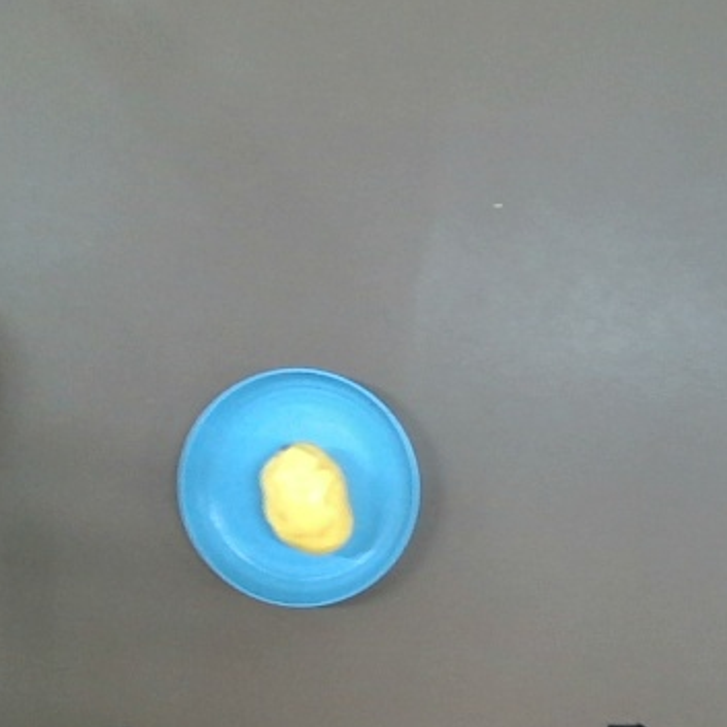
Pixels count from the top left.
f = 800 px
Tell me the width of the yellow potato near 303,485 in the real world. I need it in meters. 0.067 m
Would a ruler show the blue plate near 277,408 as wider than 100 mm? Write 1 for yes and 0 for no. 1
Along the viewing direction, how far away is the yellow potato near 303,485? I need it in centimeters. 62.3 cm
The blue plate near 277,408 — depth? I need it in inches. 26.1 in
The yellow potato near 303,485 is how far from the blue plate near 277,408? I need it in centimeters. 7.9 cm
